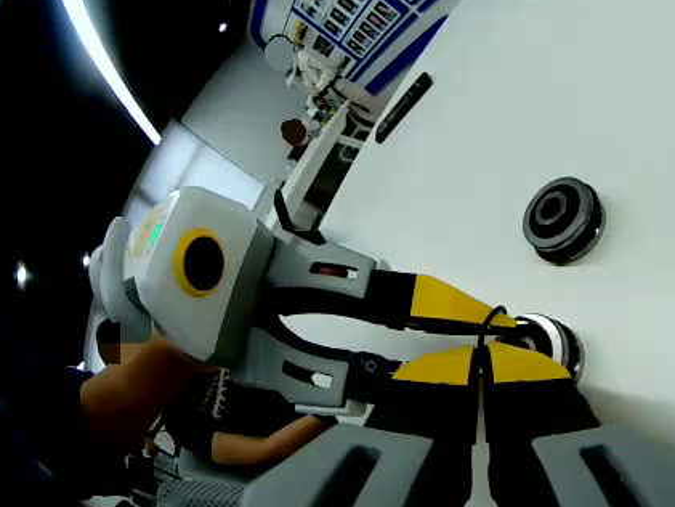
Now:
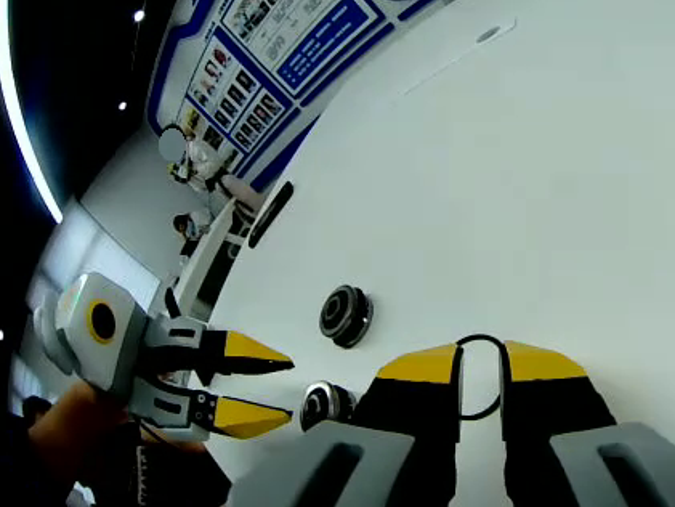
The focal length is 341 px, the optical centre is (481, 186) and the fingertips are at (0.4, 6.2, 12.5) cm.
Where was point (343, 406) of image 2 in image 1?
[570, 345]
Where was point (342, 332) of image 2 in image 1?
[568, 244]
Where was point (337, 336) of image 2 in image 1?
[559, 248]
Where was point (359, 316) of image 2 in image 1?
[592, 223]
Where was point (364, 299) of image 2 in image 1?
[597, 199]
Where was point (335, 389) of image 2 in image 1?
[557, 324]
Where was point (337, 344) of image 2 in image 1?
[547, 258]
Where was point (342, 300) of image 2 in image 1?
[569, 199]
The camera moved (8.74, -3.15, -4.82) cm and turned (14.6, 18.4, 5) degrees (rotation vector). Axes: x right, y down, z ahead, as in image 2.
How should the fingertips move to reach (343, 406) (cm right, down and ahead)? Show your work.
In image 1: (570, 345)
Lens distortion: too large to triangulate
Depth by eye ≈ 15.7 cm
Right of the camera ≈ -8.1 cm
Down from the camera ≈ 12.8 cm
From the fingertips = (right, down, depth) - fingertips = (-8.1, 12.8, 15.7) - (0.4, 6.2, 12.5) = (-8.5, 6.6, 3.2) cm
Would the fingertips close on that exact spot? no
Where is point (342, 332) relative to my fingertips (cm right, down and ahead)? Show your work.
In image 1: (568, 244)
Lens distortion: too large to triangulate
Depth by eye ≈ 19.8 cm
Right of the camera ≈ -9.2 cm
Down from the camera ≈ 9.7 cm
From the fingertips = (right, down, depth) - fingertips = (-9.2, 9.7, 19.8) - (0.4, 6.2, 12.5) = (-9.6, 3.5, 7.3) cm
Would the fingertips close on that exact spot? no
